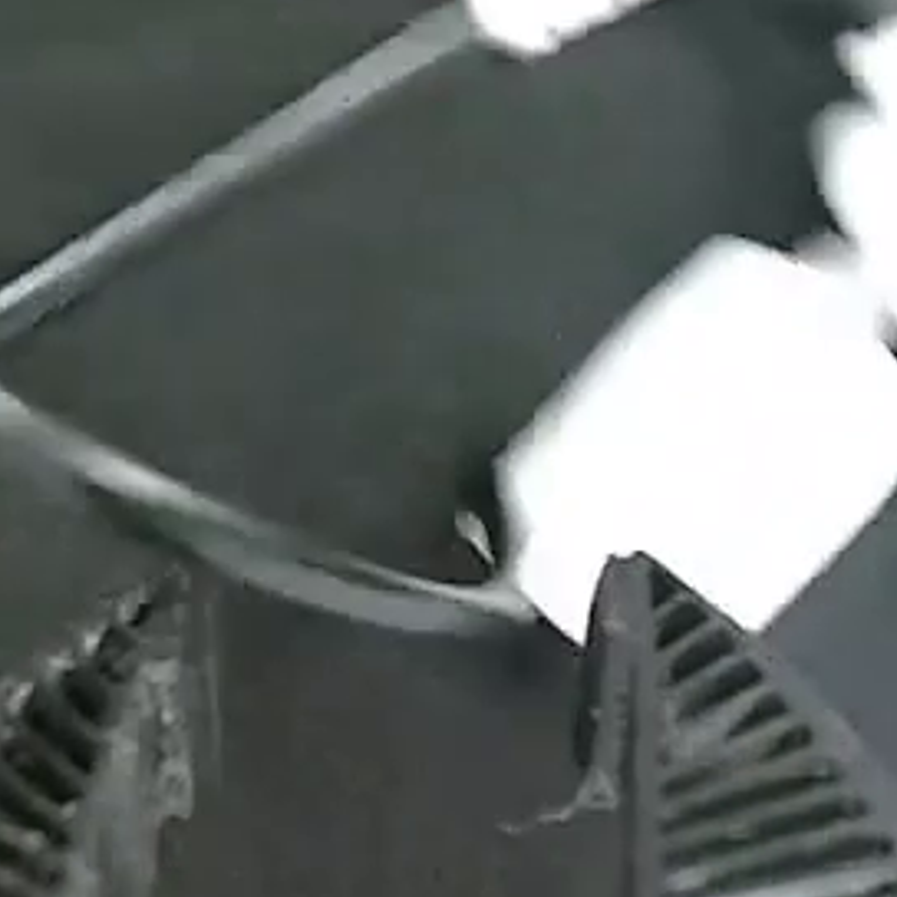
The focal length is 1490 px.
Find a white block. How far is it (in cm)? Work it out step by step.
Position in the image: (717, 430)
Edges: (547, 619), (873, 293)
Apparent size = √((873 − 547)² + (619 − 293)²) = 461 px
Physical size ≈ 5.5 cm
Distance = focal length × physical size ÷ apparent size = 1490 × 5.5 ÷ 461 = 17.8 cm
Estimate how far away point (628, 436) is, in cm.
17.6
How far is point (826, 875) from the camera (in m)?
0.094
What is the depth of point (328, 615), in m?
0.186
